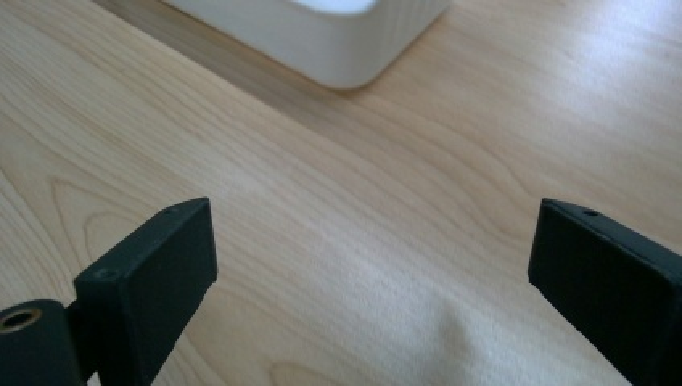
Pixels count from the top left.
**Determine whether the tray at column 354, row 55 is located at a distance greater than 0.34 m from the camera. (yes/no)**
No.

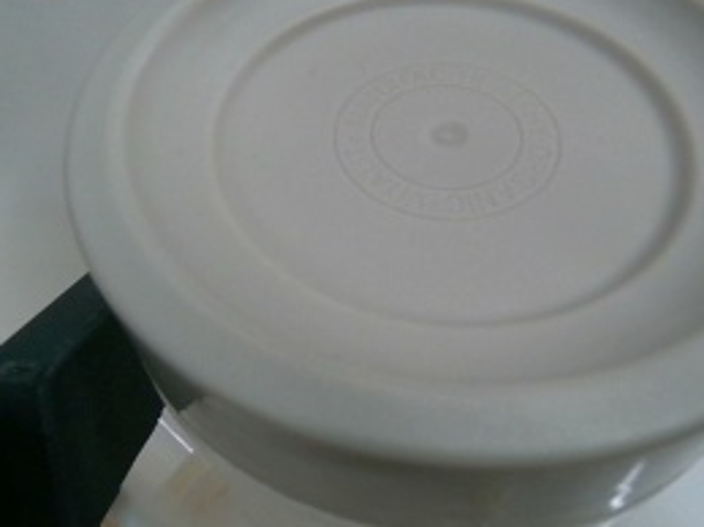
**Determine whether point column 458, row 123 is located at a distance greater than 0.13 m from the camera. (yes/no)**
No.

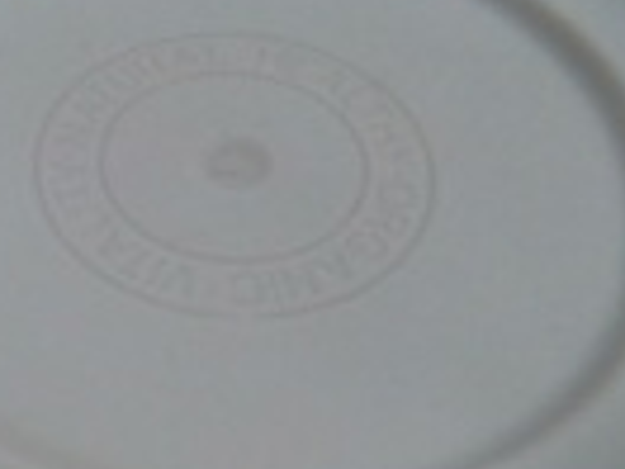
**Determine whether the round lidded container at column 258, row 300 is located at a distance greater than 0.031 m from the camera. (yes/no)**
Yes.

